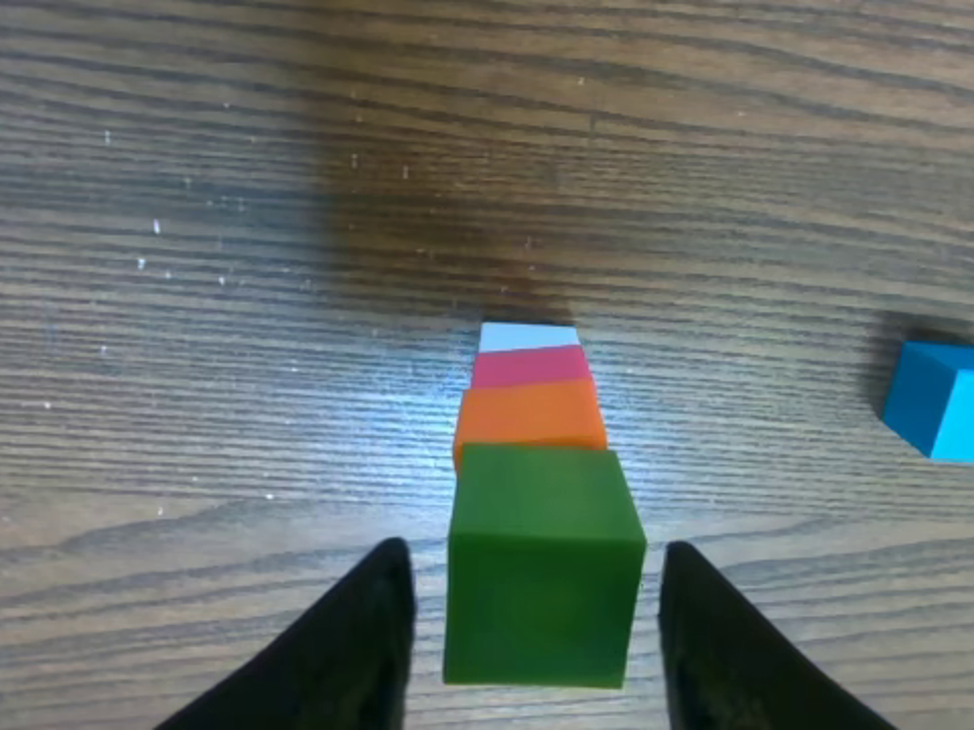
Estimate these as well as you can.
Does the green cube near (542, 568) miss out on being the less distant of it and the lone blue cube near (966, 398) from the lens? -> no
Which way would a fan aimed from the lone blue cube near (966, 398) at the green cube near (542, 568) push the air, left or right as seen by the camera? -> left
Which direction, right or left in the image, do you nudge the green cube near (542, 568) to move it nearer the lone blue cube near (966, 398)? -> right
